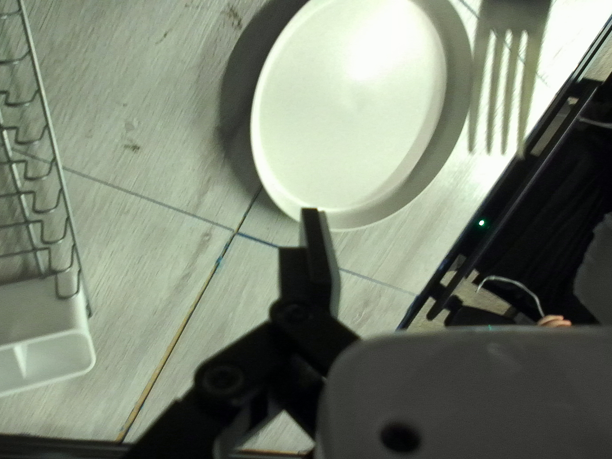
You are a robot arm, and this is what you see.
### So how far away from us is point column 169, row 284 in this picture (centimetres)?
46.9cm.

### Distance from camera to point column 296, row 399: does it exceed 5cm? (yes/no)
Yes.

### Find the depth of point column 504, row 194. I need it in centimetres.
64.1cm.

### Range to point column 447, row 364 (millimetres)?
77mm.

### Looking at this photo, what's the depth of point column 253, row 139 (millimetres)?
411mm.

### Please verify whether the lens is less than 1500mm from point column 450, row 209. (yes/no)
Yes.

